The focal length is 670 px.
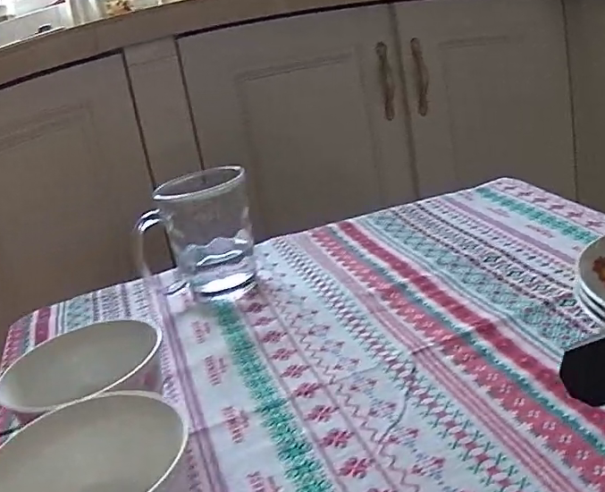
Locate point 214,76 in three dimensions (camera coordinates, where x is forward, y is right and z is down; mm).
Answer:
(1107, -148, -292)

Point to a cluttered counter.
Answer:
(245, 6)

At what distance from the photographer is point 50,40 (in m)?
0.975

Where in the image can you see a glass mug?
(209, 234)

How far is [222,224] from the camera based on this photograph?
1.816ft

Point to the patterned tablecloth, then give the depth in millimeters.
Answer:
(424, 454), 325 millimeters

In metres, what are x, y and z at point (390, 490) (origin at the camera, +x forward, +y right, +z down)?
(0.304, 0.042, 0.117)

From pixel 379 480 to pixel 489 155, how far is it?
107.8 centimetres

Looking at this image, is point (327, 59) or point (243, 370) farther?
point (327, 59)

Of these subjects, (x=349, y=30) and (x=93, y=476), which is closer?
(x=93, y=476)

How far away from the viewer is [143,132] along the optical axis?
109.7 cm

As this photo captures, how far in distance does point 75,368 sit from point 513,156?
1087 mm

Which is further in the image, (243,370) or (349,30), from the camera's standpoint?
(349,30)

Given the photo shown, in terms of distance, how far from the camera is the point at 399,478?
31.1cm

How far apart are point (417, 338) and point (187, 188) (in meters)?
0.264

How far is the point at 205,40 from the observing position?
1083 millimetres

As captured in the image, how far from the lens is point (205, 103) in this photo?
1.116 m

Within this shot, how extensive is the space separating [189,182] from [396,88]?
701mm

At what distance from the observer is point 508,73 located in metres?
1.253

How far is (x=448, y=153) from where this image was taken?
1266 mm
